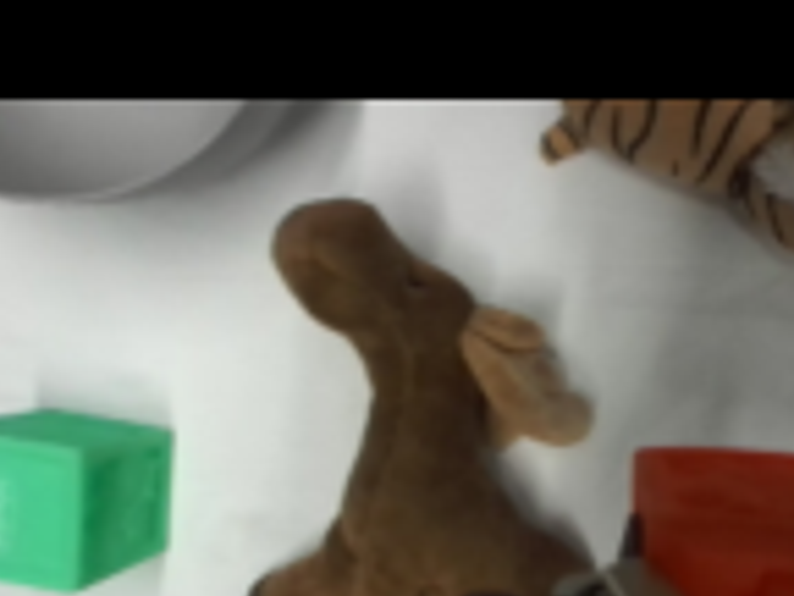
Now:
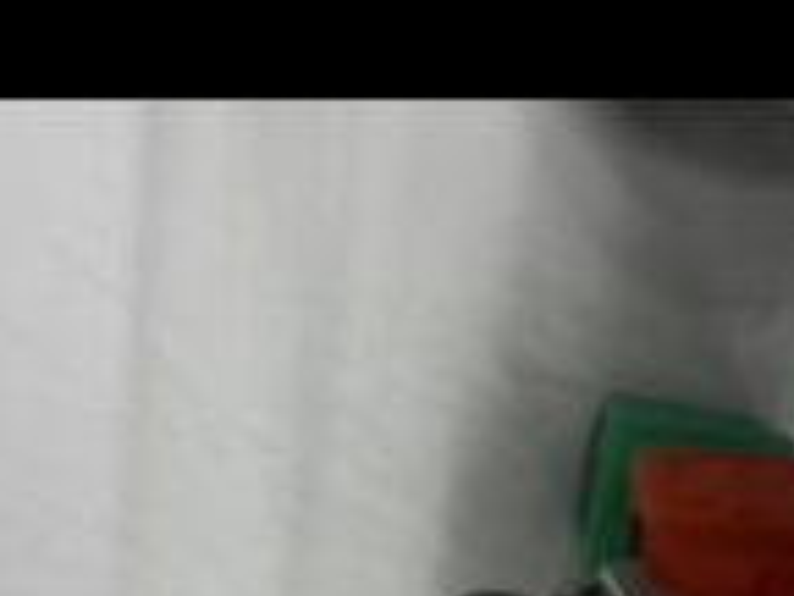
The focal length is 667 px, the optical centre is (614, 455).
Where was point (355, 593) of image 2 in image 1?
out of view
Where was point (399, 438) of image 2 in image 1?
out of view
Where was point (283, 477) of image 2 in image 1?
out of view
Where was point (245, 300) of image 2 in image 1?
out of view
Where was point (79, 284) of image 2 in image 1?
out of view
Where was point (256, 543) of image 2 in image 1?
out of view
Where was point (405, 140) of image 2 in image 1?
out of view
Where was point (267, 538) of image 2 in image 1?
out of view
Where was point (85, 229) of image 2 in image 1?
out of view
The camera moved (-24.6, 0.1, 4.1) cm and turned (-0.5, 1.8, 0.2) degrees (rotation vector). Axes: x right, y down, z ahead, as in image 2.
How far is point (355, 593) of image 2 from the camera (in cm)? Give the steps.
Match in image 1: out of view, so can't triangulate
Estimated depth ≈ 24.1 cm
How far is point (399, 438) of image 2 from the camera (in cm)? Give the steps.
Match in image 1: out of view, so can't triangulate
Estimated depth ≈ 23.2 cm
